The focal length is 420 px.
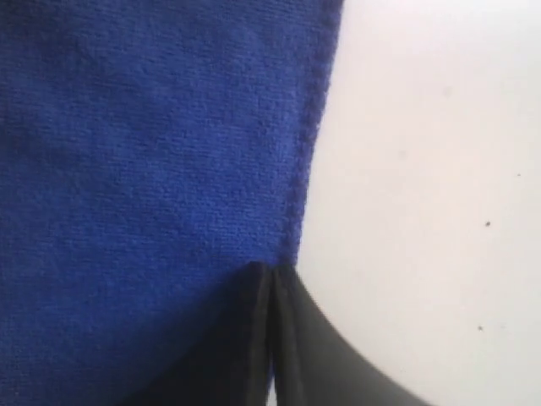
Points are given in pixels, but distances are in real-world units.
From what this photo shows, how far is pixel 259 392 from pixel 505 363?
0.426 ft

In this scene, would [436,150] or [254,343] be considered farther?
[436,150]

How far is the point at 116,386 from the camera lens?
0.12 meters

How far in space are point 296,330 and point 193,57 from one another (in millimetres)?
74

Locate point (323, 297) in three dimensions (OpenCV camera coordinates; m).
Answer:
(0.017, 0.035, 0.132)

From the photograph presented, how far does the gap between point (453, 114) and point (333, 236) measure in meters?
0.06

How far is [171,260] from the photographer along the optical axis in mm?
119

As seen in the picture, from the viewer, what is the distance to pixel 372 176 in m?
0.13

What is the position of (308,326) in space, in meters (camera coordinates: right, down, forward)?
(0.008, 0.028, 0.084)

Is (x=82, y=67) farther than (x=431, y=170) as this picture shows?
No

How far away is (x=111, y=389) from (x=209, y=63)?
0.314ft

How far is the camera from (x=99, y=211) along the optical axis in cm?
11.2

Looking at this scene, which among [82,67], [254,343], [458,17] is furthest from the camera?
[458,17]

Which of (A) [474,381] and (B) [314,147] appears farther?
(A) [474,381]

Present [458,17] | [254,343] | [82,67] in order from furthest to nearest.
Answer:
[458,17]
[82,67]
[254,343]

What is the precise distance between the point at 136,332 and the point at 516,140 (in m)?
0.14

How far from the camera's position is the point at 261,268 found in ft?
0.36

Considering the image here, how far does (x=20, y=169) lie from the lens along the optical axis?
105 millimetres

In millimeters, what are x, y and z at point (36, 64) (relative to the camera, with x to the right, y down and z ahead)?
(-57, -30, 104)

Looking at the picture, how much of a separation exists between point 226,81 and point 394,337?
0.10 metres

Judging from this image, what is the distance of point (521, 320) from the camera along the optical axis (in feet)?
0.50

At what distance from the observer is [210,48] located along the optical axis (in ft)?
0.37

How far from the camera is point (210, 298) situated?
4.84 inches
